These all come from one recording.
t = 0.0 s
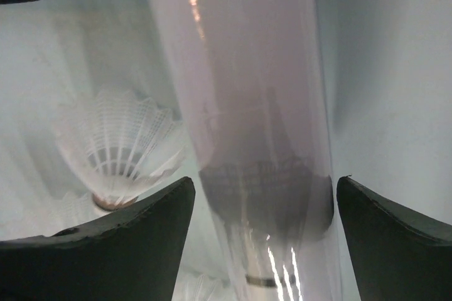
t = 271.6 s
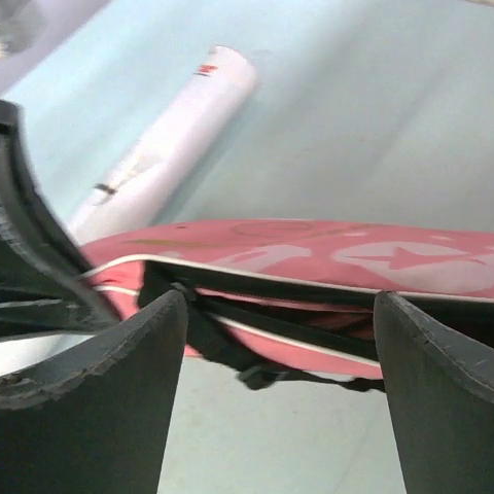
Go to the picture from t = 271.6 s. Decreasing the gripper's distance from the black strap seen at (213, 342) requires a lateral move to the left.
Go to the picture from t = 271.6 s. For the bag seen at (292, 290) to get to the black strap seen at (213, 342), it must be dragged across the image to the left.
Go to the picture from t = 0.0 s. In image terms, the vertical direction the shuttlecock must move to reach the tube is up.
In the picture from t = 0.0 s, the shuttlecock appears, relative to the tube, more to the left.
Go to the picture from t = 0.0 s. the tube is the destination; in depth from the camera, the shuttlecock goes closer
